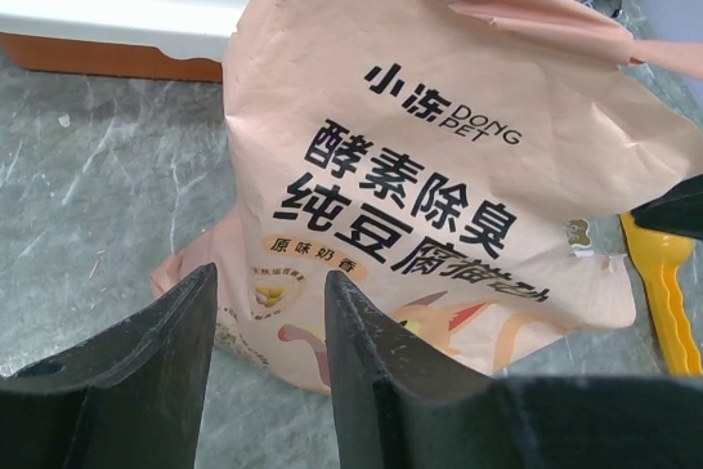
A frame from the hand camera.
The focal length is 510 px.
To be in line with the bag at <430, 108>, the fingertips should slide six centimetres right.
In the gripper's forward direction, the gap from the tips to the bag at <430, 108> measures seven centimetres.
